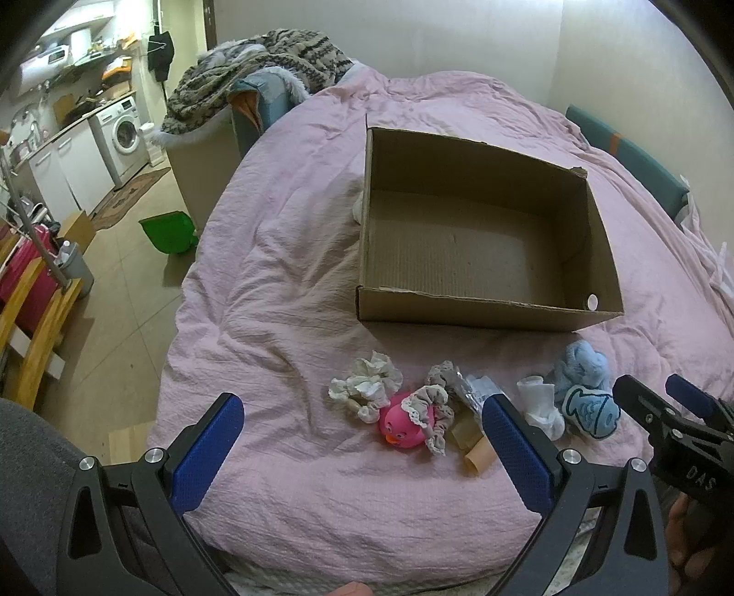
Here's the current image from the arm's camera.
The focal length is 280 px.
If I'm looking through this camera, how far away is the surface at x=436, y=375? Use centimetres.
about 21.9 centimetres
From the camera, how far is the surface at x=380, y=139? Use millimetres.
about 261 millimetres
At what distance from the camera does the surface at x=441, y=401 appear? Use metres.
about 0.199 metres
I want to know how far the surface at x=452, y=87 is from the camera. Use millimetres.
about 1058 millimetres
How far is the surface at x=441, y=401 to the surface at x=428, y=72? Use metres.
about 1.730 metres
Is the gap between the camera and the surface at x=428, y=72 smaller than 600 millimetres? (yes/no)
no
